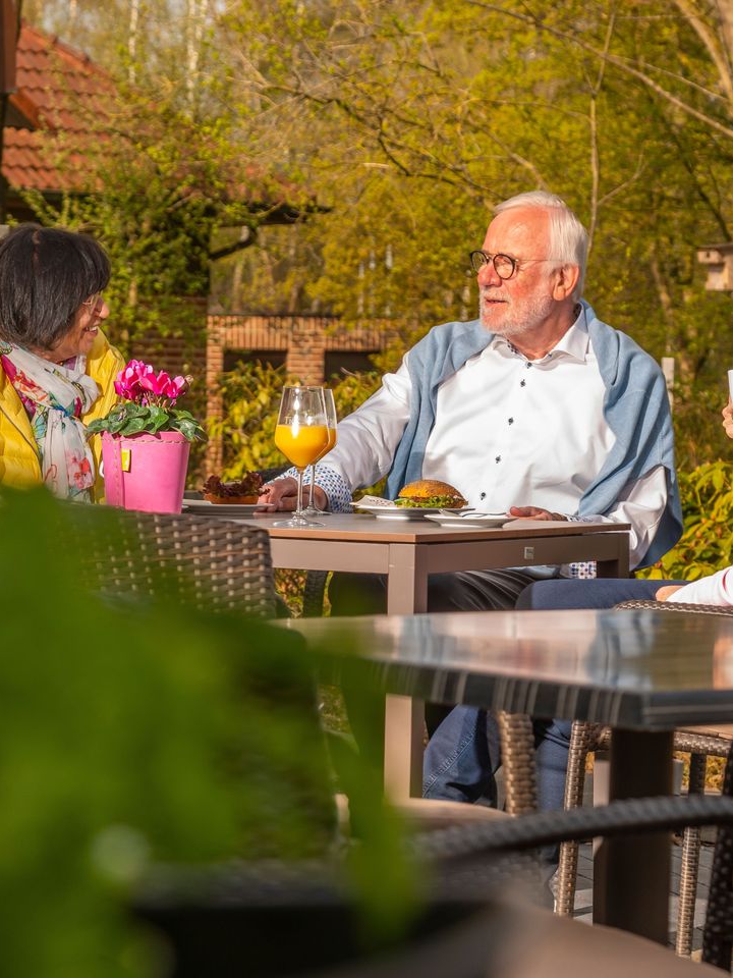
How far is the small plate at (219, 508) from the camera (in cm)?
416.0
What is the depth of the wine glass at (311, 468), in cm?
402.0
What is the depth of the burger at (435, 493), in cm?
414.8
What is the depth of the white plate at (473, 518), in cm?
397.7
